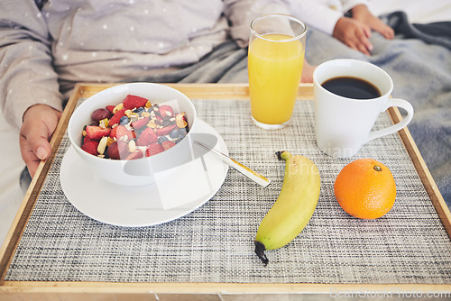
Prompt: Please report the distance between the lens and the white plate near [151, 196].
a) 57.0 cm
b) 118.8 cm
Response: a) 57.0 cm

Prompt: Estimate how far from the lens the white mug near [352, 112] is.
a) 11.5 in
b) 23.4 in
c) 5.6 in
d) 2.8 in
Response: b) 23.4 in

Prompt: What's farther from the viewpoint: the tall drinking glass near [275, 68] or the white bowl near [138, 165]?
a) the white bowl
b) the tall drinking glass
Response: b) the tall drinking glass

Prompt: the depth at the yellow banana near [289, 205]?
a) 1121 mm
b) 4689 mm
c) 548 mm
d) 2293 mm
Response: c) 548 mm

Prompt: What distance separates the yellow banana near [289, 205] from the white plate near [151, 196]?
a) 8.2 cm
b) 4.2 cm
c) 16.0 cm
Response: c) 16.0 cm

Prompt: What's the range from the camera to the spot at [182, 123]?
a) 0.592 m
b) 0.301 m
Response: a) 0.592 m

